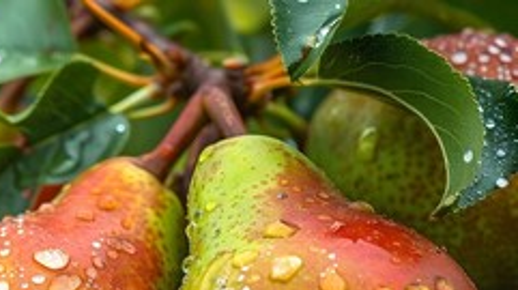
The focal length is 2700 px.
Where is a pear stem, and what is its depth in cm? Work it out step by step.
Position in the image: (177, 138)
Edge pixels: (151, 172), (203, 99)
Size in pixels = √((203 - 151)² + (172 - 99)²) = 90 px
Actual size ≈ 2.0 cm
Distance = focal length × actual size / size in pixels = 2700 × 2.0 / 90 = 60.0 cm
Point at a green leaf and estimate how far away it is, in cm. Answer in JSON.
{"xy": [7, 168], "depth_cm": 65.2}
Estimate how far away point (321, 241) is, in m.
0.553
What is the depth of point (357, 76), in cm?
59.7
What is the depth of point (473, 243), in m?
0.592
